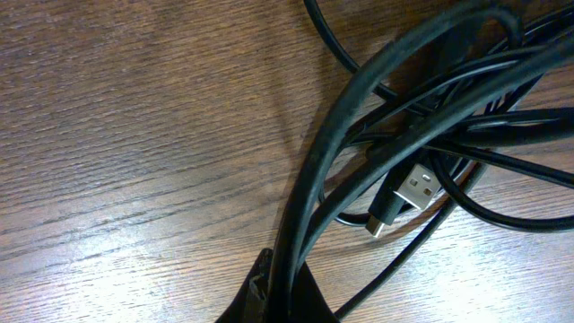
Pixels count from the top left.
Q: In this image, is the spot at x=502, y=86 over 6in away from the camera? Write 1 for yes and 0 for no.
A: 0
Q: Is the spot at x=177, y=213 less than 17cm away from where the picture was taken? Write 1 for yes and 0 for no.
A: 1
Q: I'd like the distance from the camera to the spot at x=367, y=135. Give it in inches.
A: 4.4
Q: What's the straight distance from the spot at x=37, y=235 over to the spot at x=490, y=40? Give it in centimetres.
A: 18.9
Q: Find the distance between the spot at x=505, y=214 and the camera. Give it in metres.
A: 0.124
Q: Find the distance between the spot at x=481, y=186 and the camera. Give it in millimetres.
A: 128
